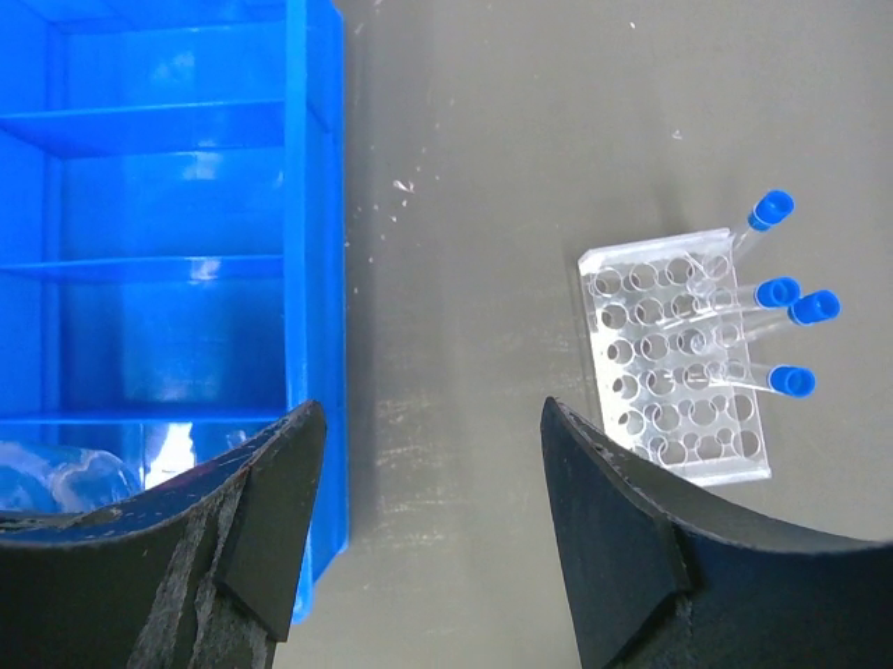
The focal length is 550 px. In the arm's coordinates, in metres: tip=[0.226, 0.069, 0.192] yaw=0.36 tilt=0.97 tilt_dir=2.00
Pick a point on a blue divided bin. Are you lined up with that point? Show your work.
Blue divided bin: at (172, 128)
Spot straight below the gripper: (467, 401)
Error right in the image ≈ -0.170 m
Error up in the image ≈ 0.158 m
Image right, in the arm's axes = (cos(yaw), sin(yaw)) = (cos(0.36), sin(0.36)) = (0.936, 0.352)
Image up, in the arm's axes = (-sin(yaw), cos(yaw)) = (-0.352, 0.936)
Move = error right · image right + error up · image up = -0.170 · (0.936, 0.352) + 0.158 · (-0.352, 0.936) = (-0.215, 0.088) m
Goal = tip + move = (0.226, 0.069) + (-0.215, 0.088) = (0.011, 0.157) m
Length of the move = √((-0.215)² + 0.088²) = 0.232 m
Lined up (within 0.02 m)? 0.232 ≥ 0.02, so no
